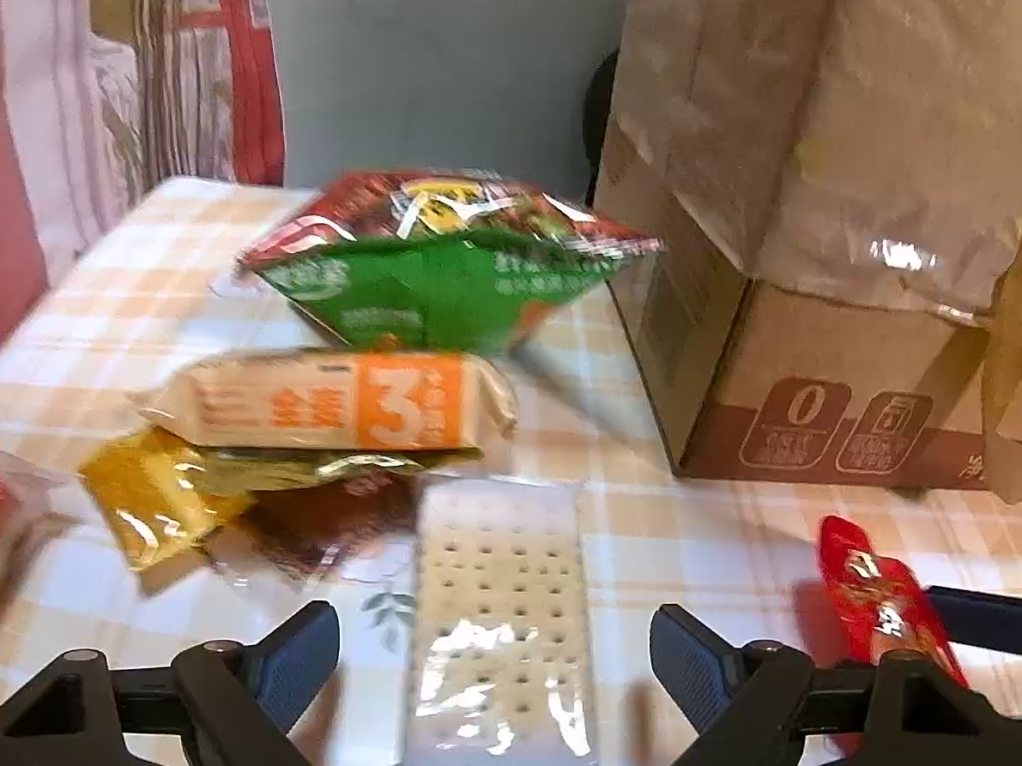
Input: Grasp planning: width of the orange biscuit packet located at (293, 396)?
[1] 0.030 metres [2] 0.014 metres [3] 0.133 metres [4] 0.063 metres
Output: [1]
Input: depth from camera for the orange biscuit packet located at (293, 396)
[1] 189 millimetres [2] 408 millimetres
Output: [1]
